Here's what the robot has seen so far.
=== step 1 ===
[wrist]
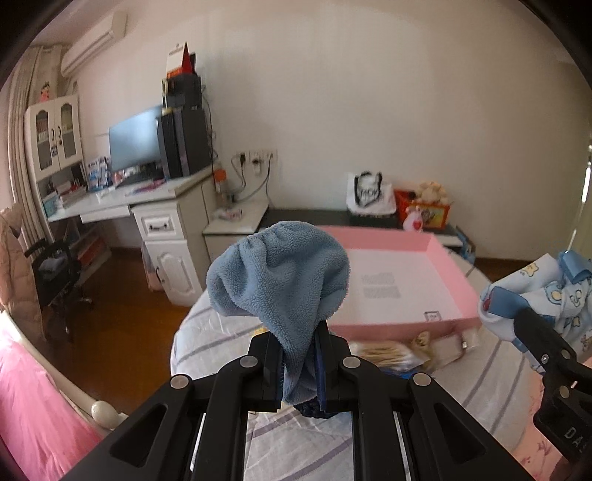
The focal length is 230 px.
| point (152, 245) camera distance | 1.265 m |
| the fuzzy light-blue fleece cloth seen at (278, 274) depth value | 0.094 m |
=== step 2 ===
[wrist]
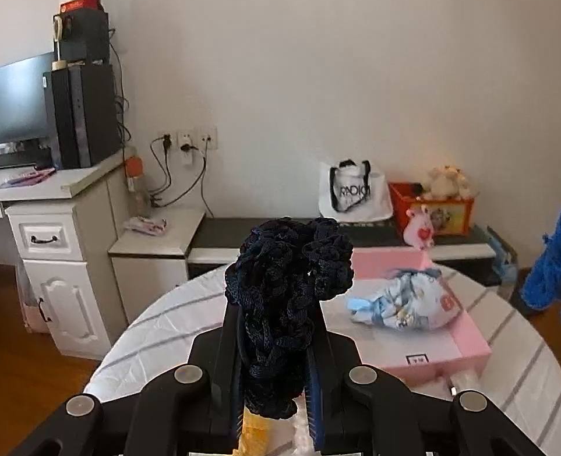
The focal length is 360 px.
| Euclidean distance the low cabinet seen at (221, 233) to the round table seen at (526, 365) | 1.348 m |
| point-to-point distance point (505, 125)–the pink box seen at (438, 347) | 1.667 m |
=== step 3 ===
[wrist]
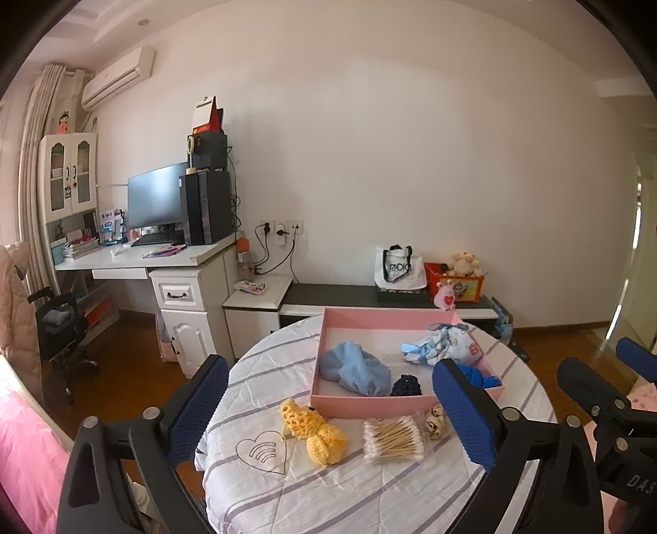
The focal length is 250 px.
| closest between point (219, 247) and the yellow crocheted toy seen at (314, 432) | the yellow crocheted toy seen at (314, 432) |
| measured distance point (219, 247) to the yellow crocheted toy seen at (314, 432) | 1.246 m |
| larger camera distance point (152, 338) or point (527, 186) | point (152, 338) |
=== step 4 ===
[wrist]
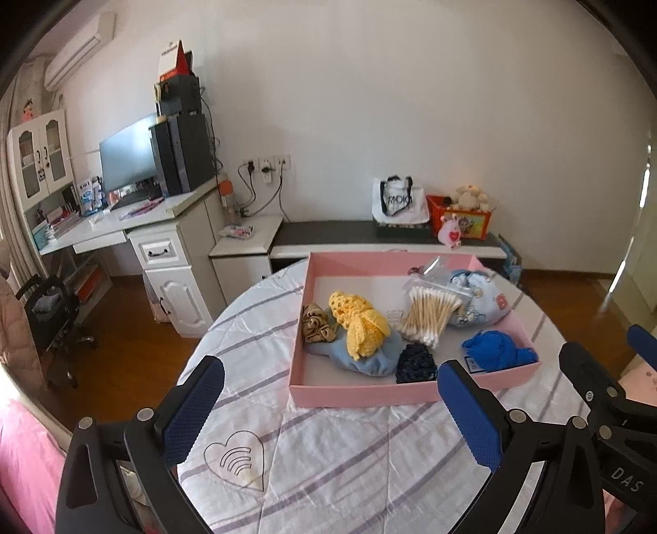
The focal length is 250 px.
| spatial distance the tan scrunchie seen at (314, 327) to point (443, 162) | 1.284 m |
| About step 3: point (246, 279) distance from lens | 1.612 m |
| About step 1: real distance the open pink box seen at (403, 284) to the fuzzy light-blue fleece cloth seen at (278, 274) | 0.331 m |
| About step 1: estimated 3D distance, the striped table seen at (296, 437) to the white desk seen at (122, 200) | 1.471 m |
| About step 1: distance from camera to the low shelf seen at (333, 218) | 1.416 m |
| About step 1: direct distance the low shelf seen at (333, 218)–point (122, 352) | 1.603 m |
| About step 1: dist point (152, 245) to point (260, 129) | 1.041 m |
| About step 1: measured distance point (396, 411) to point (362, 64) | 1.740 m |
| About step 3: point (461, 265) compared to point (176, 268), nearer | point (176, 268) |
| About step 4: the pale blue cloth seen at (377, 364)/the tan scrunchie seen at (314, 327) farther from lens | the tan scrunchie |
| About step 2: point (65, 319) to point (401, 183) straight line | 1.631 m |
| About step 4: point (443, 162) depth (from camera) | 1.199 m |
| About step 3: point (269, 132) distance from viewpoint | 1.353 m |
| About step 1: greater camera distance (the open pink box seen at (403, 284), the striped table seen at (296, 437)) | the open pink box |
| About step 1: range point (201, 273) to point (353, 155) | 1.282 m |
